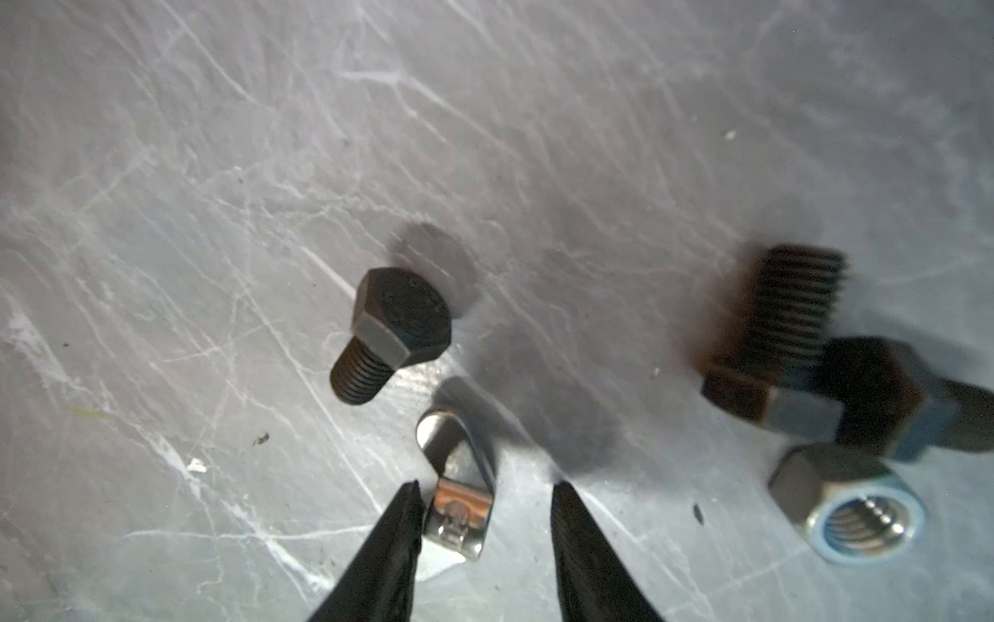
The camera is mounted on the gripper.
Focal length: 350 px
In order to align with the silver hex nut near (848, 503), should the arm translate left or right?
Answer:
Right.
The black bolt near (392, 333) closer than 2.2 centimetres to the fingertips?
Answer:
No.
Distance of the silver hex nut near (848, 503) from the lens? Measure in centimetres. No need to be exact.
Answer:
8 centimetres.
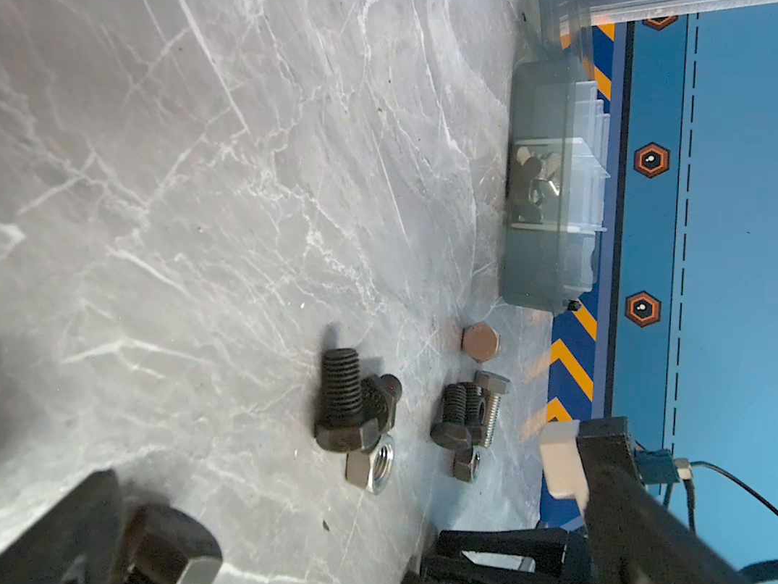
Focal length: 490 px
In order to align with the lone black screw near (161, 577), should the arm translate left or right?
Answer:
Left.
Distance of the lone black screw near (161, 577) from the lens? Measure in centimetres. No need to be exact.
Answer:
11 centimetres.
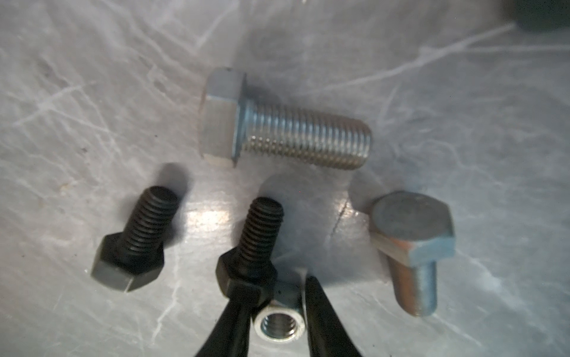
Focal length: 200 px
In order to align with the short silver screw near (413, 247), should the arm translate left or right?
Answer:
Right.
Distance of the long silver screw near (283, 123) from the lens? Measure in centimetres. No need to be exact.
Answer:
6 centimetres.
